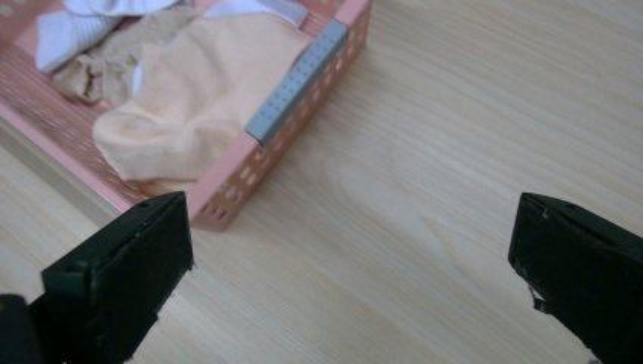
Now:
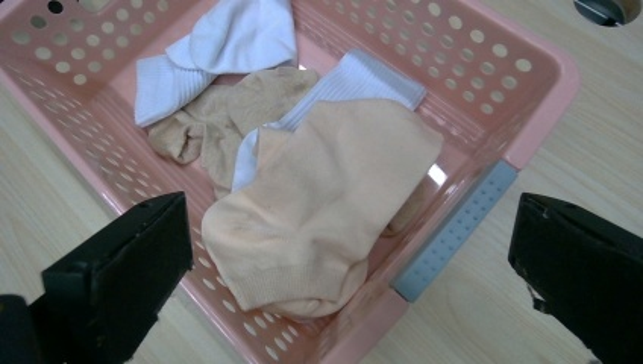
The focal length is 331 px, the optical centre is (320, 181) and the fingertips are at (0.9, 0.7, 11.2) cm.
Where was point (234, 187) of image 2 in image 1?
[128, 102]
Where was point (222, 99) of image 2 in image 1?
[123, 42]
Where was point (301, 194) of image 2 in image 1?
[183, 92]
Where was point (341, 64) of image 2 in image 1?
out of view
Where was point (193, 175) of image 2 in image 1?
[100, 111]
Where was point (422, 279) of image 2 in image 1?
[268, 118]
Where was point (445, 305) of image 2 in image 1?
[338, 189]
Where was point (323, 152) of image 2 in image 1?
[201, 54]
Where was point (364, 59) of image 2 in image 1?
out of view
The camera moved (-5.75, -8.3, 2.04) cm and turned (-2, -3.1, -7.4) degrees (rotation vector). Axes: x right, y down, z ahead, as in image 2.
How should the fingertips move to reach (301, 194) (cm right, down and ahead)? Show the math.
In image 1: (183, 92)
Lens distortion: small
With the camera's turn undone = (183, 92) rotated by (2, 3.1, 7.4) degrees = (215, 66)
Shift in y = 66 - 194 = -128 px
Pixels from centre = 66 - 181 = -115 px
Depth = (focal length * move down - pixels from centre * move ahead) / shift = (331 * (-8.3) - (-115) * 2.04) / (-128) = (-2747.3 - (-234.6)) / (-128) = -2512.7 / (-128) = 19.6 cm
Right of the camera = (x - centre x) * depth / focal length = (301 - 320) * 19.6 / 331 = -1.1 cm
Down from the camera = (y - centre y) * depth / focal length = (194 - 181) * 19.6 / 331 = 0.8 cm
Offset = (right, down, depth) - fingertips = (-1.1, 0.8, 19.6) - (0.9, 0.7, 11.2) = (-2.0, 0.1, 8.4) cm
Between the fingers? no
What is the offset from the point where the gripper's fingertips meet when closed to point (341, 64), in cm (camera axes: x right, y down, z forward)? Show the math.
In image 1: out of view, so can't triangulate
Estimated depth: about 25.4 cm
Right of the camera = (x - centre x) * depth / focal length = (341 - 320) * 25.4 / 331 = 1.6 cm
Down from the camera = (y - centre y) * depth / focal length = (64 - 181) * 25.4 / 331 = -9.0 cm
Offset = (right, down, depth) - fingertips = (1.6, -9.0, 25.4) - (0.9, 0.7, 11.2) = (0.7, -9.7, 14.2) cm
Between the fingers? no
